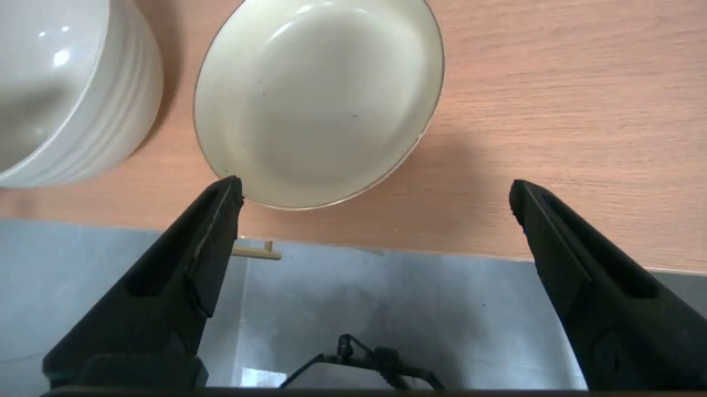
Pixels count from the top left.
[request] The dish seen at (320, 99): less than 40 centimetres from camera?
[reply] Yes
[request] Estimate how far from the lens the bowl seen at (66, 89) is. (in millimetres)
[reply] 261 millimetres
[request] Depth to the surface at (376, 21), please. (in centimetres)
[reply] 21.8 centimetres
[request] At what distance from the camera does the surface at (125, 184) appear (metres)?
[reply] 0.240 metres
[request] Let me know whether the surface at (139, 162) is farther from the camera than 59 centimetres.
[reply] No
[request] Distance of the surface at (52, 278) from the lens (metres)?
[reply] 0.549 metres
